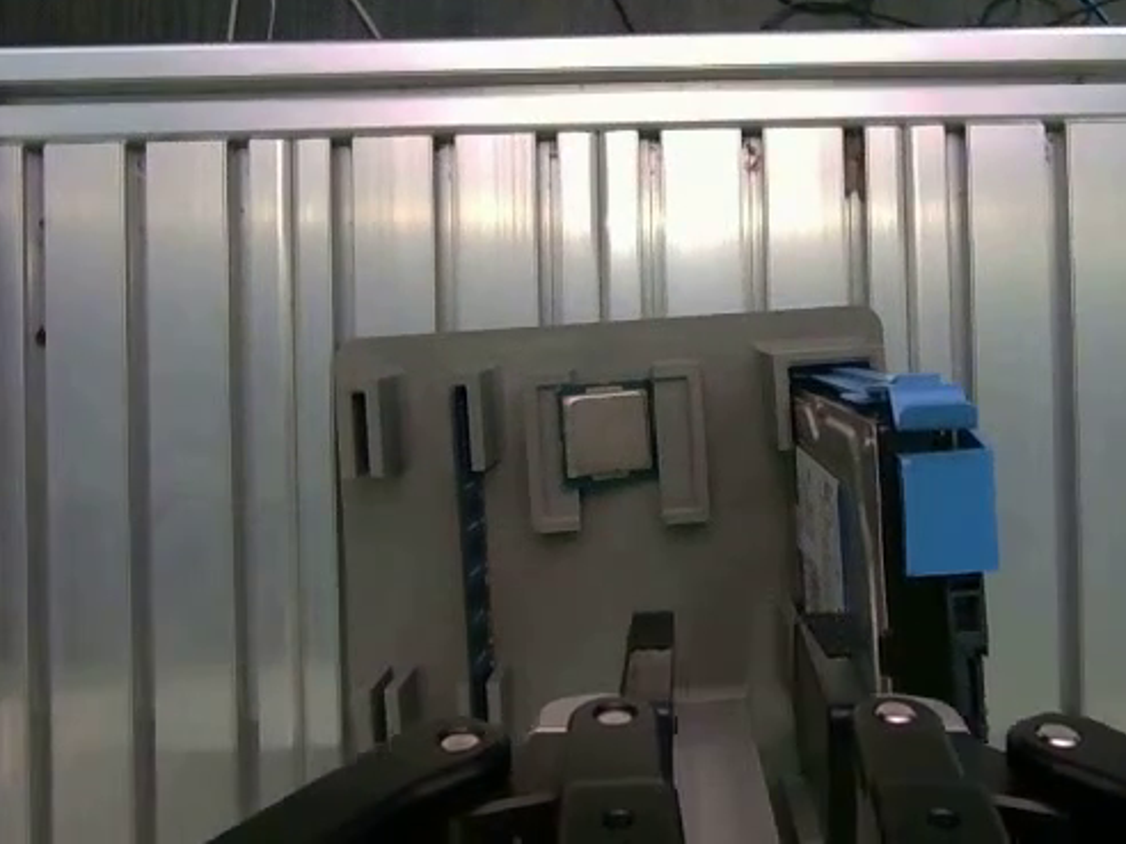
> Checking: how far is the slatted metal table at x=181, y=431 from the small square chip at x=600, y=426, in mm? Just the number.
165
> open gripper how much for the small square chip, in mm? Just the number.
33
